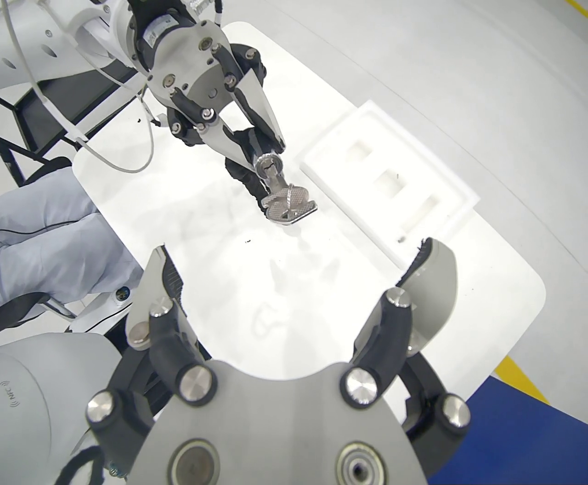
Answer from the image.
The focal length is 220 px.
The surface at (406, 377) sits 8 centimeters from the camera.
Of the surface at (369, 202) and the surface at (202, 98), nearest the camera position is the surface at (202, 98).
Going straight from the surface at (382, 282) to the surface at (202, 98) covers 43 centimeters.
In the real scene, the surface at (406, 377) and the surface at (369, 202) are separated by 39 centimeters, point to point.
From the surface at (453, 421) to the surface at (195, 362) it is 8 centimeters.
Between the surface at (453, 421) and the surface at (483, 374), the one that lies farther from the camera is the surface at (483, 374).
